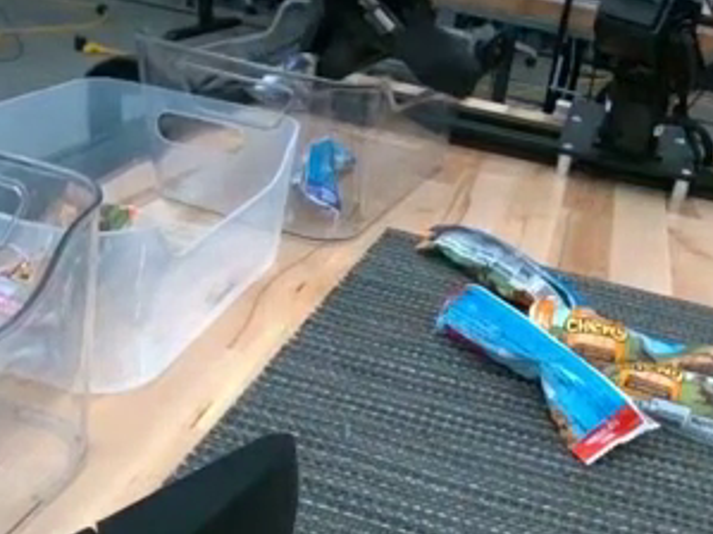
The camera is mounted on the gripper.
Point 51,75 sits 372 cm from the camera.
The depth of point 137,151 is 53 cm.
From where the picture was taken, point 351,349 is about 40 cm away.
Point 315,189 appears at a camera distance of 50 cm.
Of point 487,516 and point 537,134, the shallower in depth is point 487,516.
